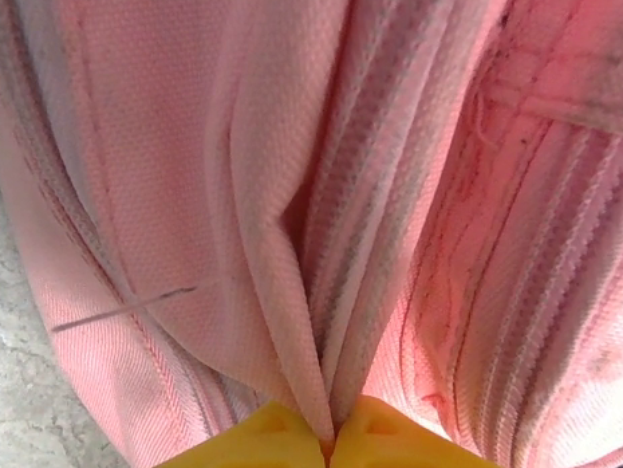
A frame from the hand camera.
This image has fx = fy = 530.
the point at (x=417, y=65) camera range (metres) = 0.063
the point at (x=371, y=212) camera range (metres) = 0.071
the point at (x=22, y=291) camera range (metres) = 0.134
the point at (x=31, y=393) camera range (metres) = 0.146
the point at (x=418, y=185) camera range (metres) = 0.070
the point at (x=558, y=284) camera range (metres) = 0.081
